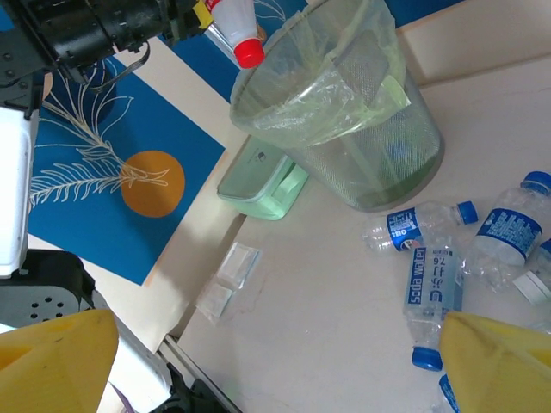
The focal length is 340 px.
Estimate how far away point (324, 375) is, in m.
0.495
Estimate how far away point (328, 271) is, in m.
0.601
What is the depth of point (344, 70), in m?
0.386
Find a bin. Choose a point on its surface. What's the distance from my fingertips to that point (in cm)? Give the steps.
Where the fingertips would meet: pixel (278, 327), depth ≈ 9.4 cm
Bin: pixel (379, 163), depth ≈ 50.6 cm
Forward = object depth − fingertip depth = 50.6 − 9.4 = 41.2 cm
Right of the fingertips ≈ 15.6 cm
Down from the fingertips ≈ -9.9 cm
Straight-line distance = √(forward² + right² + down²) = √(41.2² + 15.6² + (-9.9)²) = 45.2 cm
